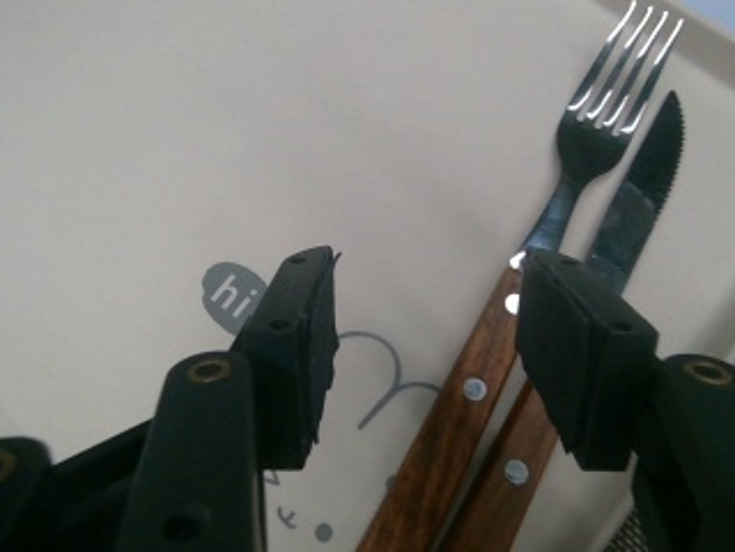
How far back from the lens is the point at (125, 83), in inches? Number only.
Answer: 7.2
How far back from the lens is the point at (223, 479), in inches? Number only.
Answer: 2.1
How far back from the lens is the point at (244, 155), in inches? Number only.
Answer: 6.7
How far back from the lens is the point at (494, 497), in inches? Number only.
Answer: 4.8
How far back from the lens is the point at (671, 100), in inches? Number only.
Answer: 6.7
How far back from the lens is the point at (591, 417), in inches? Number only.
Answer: 2.8
